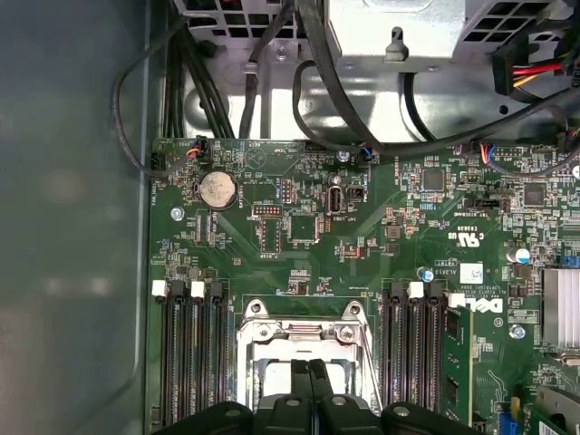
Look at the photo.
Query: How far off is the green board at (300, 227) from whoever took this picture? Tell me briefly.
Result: Around 8 in.
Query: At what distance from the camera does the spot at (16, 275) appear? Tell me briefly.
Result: Looks like 4 in.
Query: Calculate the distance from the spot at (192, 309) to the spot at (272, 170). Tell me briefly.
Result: Estimated: 4 in.
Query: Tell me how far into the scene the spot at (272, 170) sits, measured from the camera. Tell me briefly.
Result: Close to 8 in.
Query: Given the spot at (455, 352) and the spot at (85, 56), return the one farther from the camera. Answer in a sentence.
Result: The spot at (455, 352) is further away.
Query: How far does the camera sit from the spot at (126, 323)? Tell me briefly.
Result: 7 in from the camera.
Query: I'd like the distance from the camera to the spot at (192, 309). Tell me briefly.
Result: Roughly 8 in from the viewpoint.
